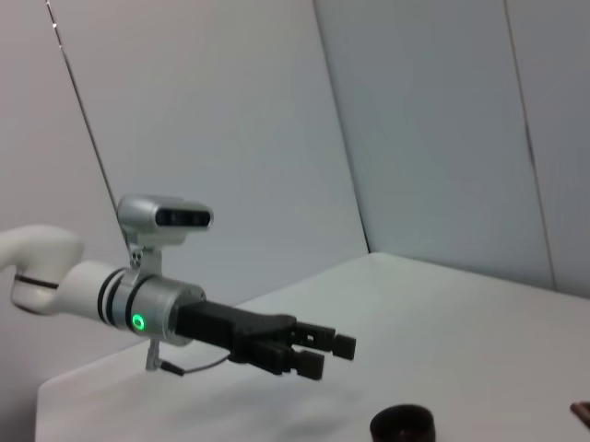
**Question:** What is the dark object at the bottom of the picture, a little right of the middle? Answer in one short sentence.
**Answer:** It is a dark, round, cup-like object.

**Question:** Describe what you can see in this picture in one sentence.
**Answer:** A white and silver robot arm with a black gripper and a camera mounted on it reaches over a white table, with pale panels behind and a dark round object near the bottom edge.

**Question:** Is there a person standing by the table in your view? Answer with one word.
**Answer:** No

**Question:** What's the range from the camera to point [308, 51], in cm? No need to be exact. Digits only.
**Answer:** 94

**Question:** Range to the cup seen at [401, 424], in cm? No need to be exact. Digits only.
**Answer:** 45

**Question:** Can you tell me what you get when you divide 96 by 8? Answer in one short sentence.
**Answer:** Dividing 96 by 8 gives 12.

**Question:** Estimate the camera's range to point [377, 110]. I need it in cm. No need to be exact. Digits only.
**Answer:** 88

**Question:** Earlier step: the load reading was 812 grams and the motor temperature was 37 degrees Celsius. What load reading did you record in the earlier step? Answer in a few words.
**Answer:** 812 grams

